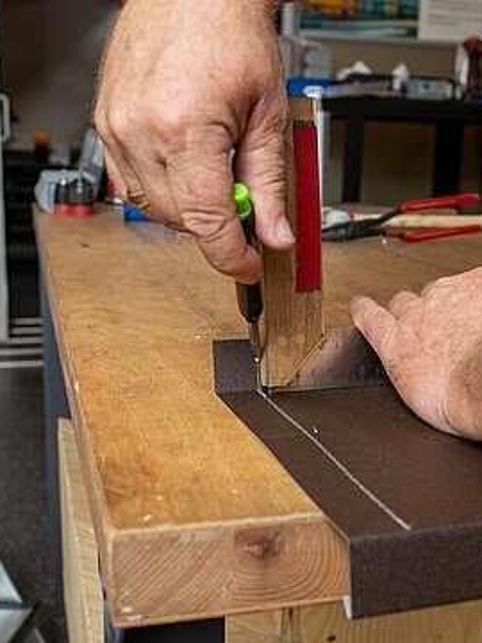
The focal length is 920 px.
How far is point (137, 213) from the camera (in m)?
1.44
